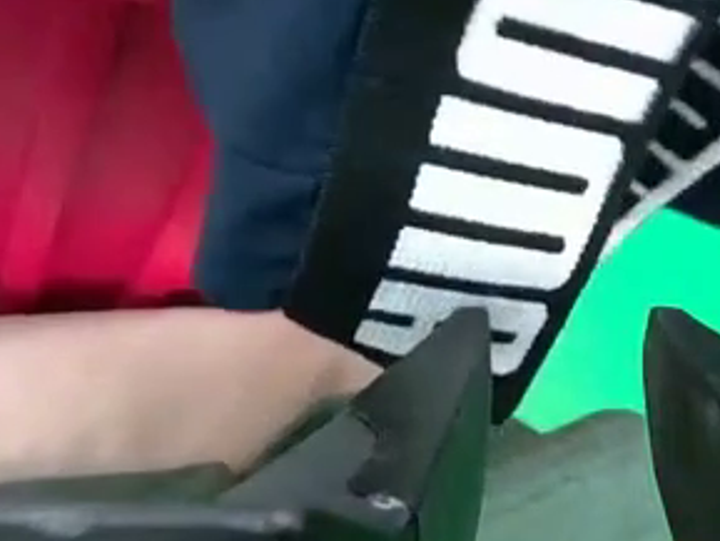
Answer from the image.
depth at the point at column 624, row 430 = 212 mm
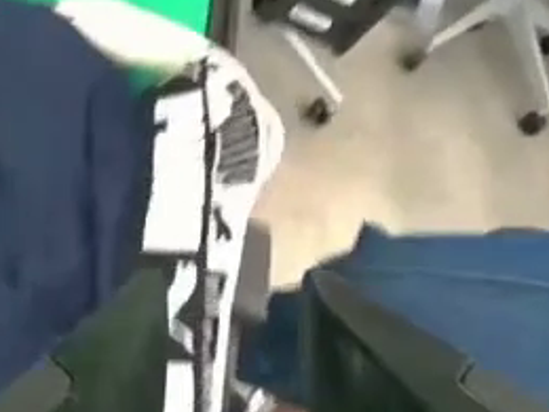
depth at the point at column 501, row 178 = 1882 mm
